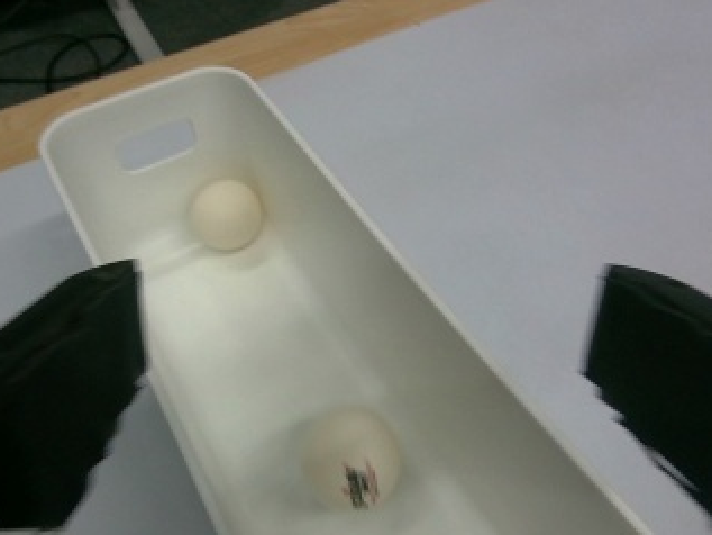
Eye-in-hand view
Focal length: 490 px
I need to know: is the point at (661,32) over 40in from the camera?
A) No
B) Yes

A

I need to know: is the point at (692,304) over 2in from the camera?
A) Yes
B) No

A

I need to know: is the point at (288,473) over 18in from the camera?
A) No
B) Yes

A

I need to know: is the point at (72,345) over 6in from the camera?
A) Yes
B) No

B

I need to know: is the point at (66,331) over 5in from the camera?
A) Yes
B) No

B

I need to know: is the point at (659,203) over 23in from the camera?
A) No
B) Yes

A

